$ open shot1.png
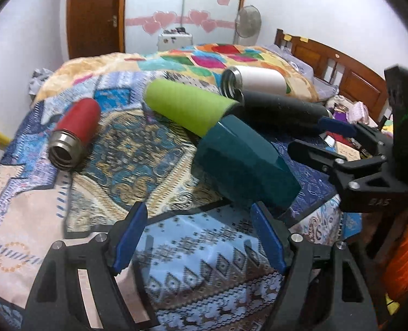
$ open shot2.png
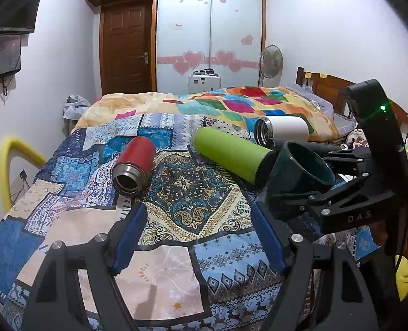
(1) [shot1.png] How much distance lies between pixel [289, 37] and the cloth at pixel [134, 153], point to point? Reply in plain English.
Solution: Estimated: 1.78 m.
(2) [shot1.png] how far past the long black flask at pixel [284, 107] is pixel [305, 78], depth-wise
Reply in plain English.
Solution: Just about 0.63 m.
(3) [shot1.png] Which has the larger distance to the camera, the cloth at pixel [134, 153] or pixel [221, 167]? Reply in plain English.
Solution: The cloth at pixel [134, 153] is the farther one.
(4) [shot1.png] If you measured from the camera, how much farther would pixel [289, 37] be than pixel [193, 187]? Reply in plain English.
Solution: 0.93 m.
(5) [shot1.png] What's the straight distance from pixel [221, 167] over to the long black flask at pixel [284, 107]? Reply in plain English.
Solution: Best guess: 0.17 m.
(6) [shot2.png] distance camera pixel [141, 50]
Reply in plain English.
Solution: I'd say 2.02 m.
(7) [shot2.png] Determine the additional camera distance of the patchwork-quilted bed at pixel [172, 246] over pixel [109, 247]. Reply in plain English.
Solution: I'd say 0.11 m.
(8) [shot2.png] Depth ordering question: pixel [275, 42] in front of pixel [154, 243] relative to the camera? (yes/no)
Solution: no
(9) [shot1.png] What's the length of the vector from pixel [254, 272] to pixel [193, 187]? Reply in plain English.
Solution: About 0.11 m.
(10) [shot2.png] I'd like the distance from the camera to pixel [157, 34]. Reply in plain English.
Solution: 1.54 m, roughly.
